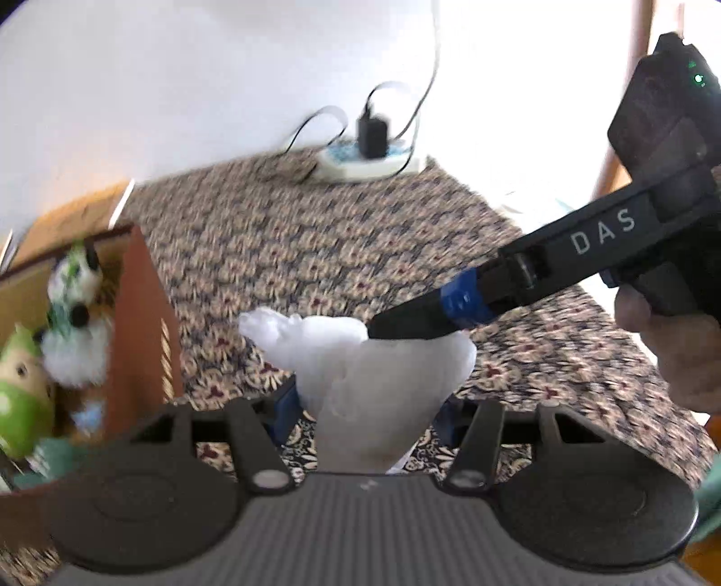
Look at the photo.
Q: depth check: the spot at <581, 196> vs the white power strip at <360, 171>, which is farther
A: the spot at <581, 196>
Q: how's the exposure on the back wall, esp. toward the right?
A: It's very bright there and looks blown out to white.
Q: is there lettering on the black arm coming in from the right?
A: Yes, it reads DAS
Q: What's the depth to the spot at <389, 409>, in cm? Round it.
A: 12 cm
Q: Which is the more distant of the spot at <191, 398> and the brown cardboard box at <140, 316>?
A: the spot at <191, 398>
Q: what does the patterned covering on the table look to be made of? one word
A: Fabric
